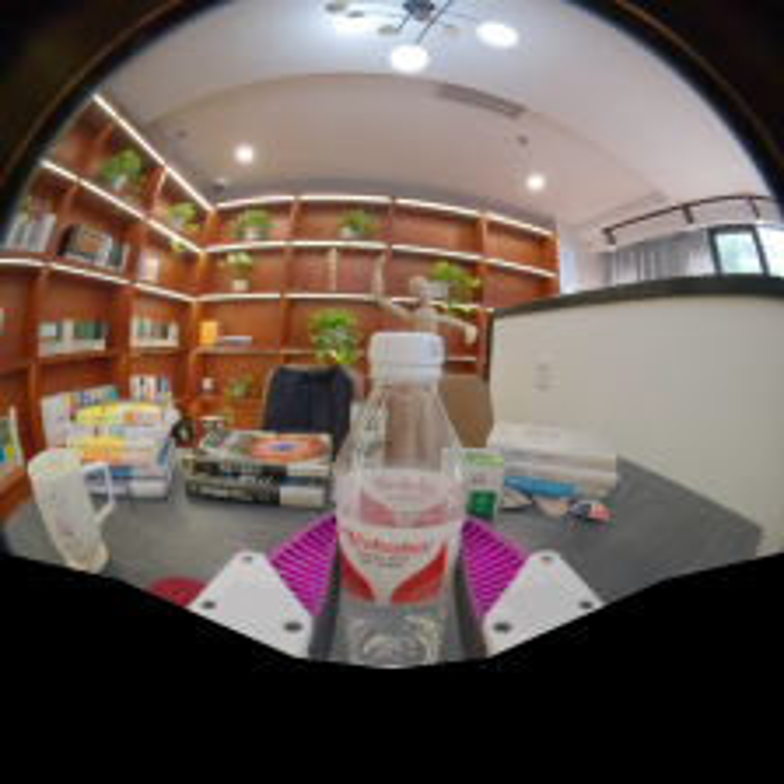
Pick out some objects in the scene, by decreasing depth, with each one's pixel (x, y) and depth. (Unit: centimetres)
1. green potted plant: [243, 386]; 230.9 cm
2. green potted plant: [446, 281]; 220.3 cm
3. green potted plant: [355, 225]; 215.0 cm
4. green potted plant: [334, 334]; 214.4 cm
5. wooden bookshelf: [208, 295]; 208.6 cm
6. green potted plant: [239, 264]; 207.8 cm
7. green potted plant: [253, 225]; 200.1 cm
8. green potted plant: [180, 215]; 155.1 cm
9. beige chair: [467, 397]; 112.0 cm
10. book: [533, 446]; 44.8 cm
11. book: [530, 470]; 43.6 cm
12. book: [222, 453]; 42.7 cm
13. green white box: [484, 467]; 38.1 cm
14. book: [222, 488]; 36.3 cm

